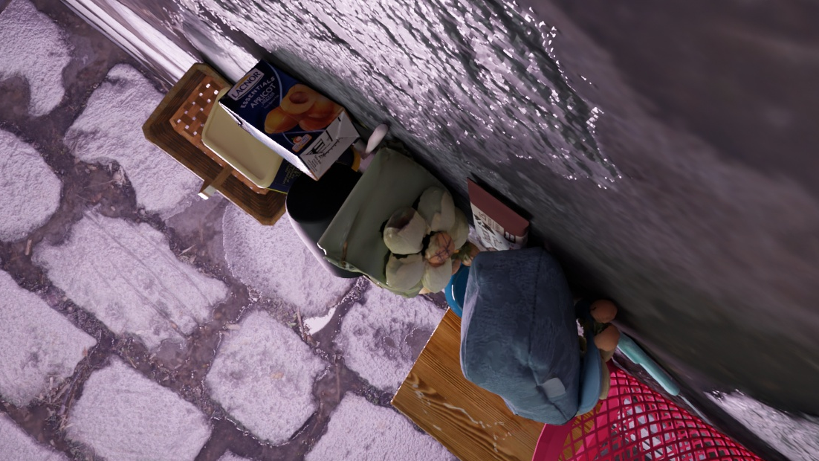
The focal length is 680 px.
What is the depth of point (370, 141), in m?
0.60
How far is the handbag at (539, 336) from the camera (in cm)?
56.9
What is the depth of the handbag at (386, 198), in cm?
61.5
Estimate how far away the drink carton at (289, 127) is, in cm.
62.9
